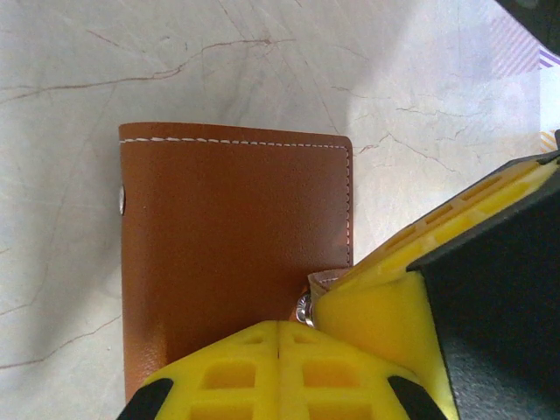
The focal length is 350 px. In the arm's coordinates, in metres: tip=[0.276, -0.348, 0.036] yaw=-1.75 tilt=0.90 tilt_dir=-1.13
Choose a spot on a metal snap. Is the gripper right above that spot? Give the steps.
Metal snap: pixel (304, 308)
Spot straight below the gripper: (278, 341)
Offset right in the image ≈ 0.011 m
Offset up in the image ≈ 0.007 m
Image right, in the arm's axes = (cos(yaw), sin(yaw)) = (cos(-1.75), sin(-1.75)) = (-0.178, -0.984)
Image up, in the arm's axes = (-sin(yaw), cos(yaw)) = (0.984, -0.178)
Move = offset right * image right + offset up * image up = 0.011 * (-0.178, -0.984) + 0.007 * (0.984, -0.178) = (0.005, -0.012) m
New position = tip + move = (0.276, -0.348) + (0.005, -0.012) = (0.281, -0.360) m
Length of the move = sqrt(0.005^2 + (-0.012)^2) = 0.013 m
Lined up (within 0.02 m)? 0.013 < 0.02, so yes
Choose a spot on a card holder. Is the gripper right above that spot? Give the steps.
Card holder: pixel (237, 246)
Spot straight below the gripper: (278, 341)
Offset right in the image ≈ -0.013 m
Offset up in the image ≈ 0.026 m
Image right, in the arm's axes = (cos(yaw), sin(yaw)) = (cos(-1.75), sin(-1.75)) = (-0.178, -0.984)
Image up, in the arm's axes = (-sin(yaw), cos(yaw)) = (0.984, -0.178)
Move = offset right * image right + offset up * image up = -0.013 * (-0.178, -0.984) + 0.026 * (0.984, -0.178) = (0.028, 0.008) m
New position = tip + move = (0.276, -0.348) + (0.028, 0.008) = (0.304, -0.340) m
Length of the move = sqrt(0.028^2 + 0.008^2) = 0.029 m
Lined up (within 0.02 m)? 0.029 >= 0.02, so no
